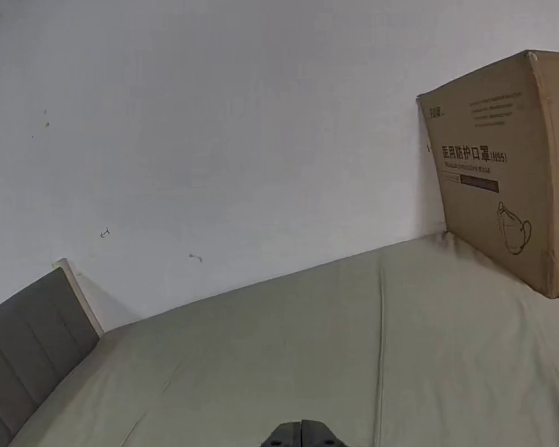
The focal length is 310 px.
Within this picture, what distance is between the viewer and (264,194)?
1.09 metres

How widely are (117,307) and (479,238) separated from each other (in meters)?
1.39

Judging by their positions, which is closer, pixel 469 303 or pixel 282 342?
pixel 469 303

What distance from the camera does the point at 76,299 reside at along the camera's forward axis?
1.15m

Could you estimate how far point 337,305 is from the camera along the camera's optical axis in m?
0.77

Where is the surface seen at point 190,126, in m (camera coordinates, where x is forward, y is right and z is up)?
(1.062, -0.310, 0.347)

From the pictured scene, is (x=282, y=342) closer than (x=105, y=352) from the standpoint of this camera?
Yes

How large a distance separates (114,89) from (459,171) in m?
1.22

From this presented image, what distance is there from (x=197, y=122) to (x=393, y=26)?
0.75 metres

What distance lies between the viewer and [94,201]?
112.8cm

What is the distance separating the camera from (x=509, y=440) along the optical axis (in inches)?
9.81

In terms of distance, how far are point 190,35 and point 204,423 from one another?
117.5 cm

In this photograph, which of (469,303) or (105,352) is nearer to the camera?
(469,303)

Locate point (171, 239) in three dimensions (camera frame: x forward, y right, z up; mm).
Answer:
(1142, -406, -48)

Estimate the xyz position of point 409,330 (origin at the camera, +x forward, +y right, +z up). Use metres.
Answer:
(0.558, 0.259, -0.204)

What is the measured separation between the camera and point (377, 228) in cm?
109.0

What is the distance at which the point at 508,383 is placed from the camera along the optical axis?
336 mm

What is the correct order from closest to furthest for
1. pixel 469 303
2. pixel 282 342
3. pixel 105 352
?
pixel 469 303
pixel 282 342
pixel 105 352

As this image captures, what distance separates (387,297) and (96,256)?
3.694 ft

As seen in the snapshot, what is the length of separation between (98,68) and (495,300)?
1472 millimetres

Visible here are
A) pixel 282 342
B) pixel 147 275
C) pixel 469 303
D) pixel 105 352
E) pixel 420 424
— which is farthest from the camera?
pixel 147 275

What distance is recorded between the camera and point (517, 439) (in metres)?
0.24

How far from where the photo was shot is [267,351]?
65.7 centimetres
